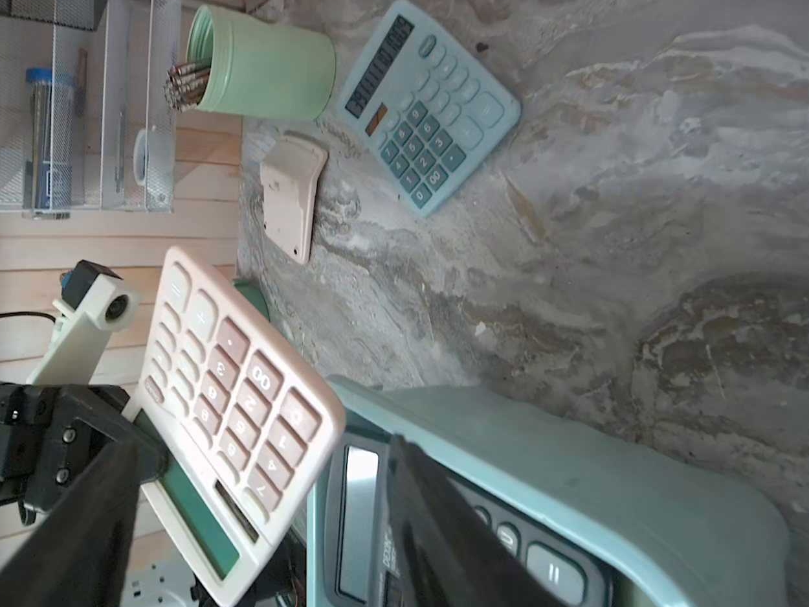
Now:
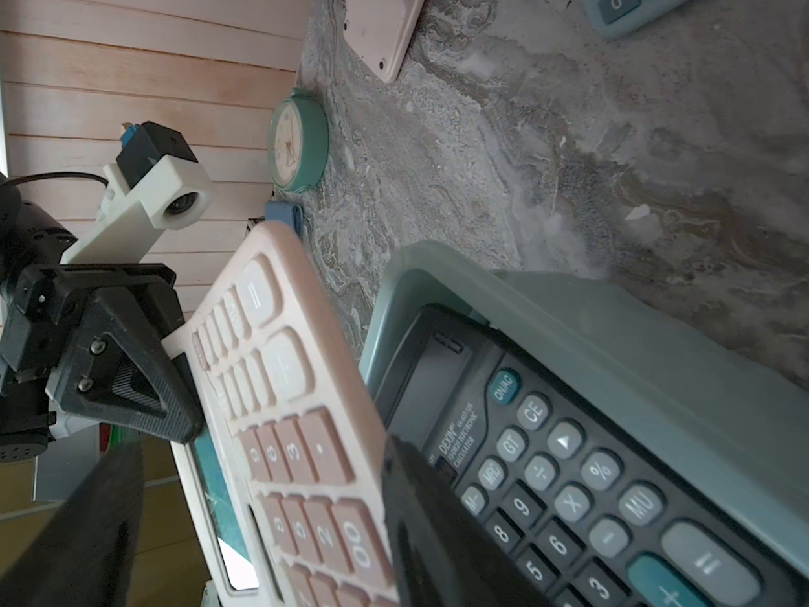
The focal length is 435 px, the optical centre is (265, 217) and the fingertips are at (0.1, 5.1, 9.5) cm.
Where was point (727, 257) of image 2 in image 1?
[535, 348]
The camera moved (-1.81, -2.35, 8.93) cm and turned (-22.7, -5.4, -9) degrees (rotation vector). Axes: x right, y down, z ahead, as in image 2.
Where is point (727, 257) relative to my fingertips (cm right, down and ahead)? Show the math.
Match in image 1: (535, 348)
Lens distortion: small
With the camera's turn undone = (535, 348) rotated by (22.7, 5.4, 9) degrees = (567, 219)
Disparity in x = 567 − 727 = -160 px
Pixels from centre = 567 − 265 = 302 px
Depth = (focal length × move right − pixels from centre × move ahead) / disparity = (435 × (-1.81) − 302 × 8.93) / (-160) = (-787.35 − 2696.86) / (-160) = -3484.21 / (-160) = 21.8 cm
Right of the camera ≈ 23.3 cm
Down from the camera ≈ 1.9 cm
From the fingertips = (right, down, depth) − fingertips = (23.3, 1.9, 21.8) − (0.1, 5.1, 9.5) = (23.2, -3.2, 12.3) cm
Between the fingers? no
